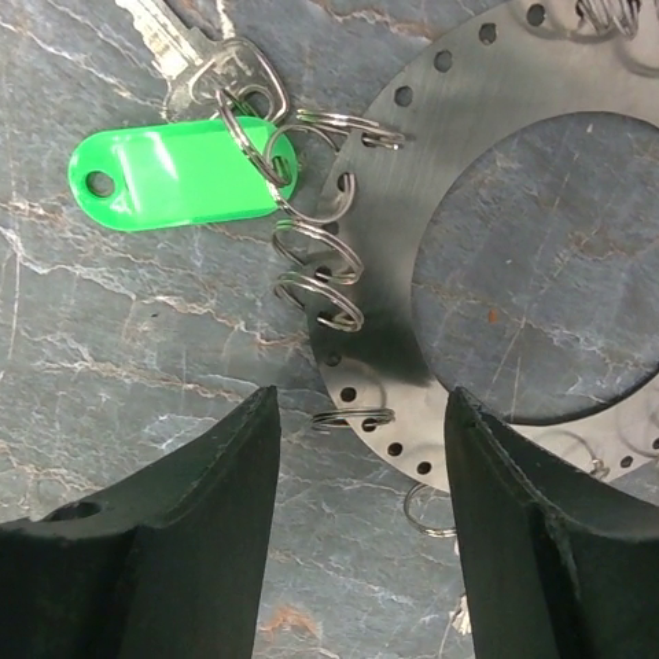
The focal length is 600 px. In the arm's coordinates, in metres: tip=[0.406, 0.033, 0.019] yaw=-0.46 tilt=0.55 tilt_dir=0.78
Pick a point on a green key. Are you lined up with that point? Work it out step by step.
Green key: pixel (158, 177)
Going straight down, the gripper lands at: (355, 381)
Gap right in the picture ≈ -0.043 m
Gap up in the picture ≈ 0.055 m
Picture right, in the arm's axes = (cos(yaw), sin(yaw)) = (cos(-0.46), sin(-0.46)) = (0.896, -0.444)
Picture up, in the arm's axes = (-sin(yaw), cos(yaw)) = (0.444, 0.896)
Move = gap right × picture right + gap up × picture up = -0.043 × (0.896, -0.444) + 0.055 × (0.444, 0.896) = (-0.014, 0.068) m
Target = tip + move = (0.406, 0.033) + (-0.014, 0.068) = (0.392, 0.101) m
Distance to move = √((-0.014)² + 0.068²) = 0.069 m
Lined up (within 0.02 m)? 0.069 ≥ 0.02, so no
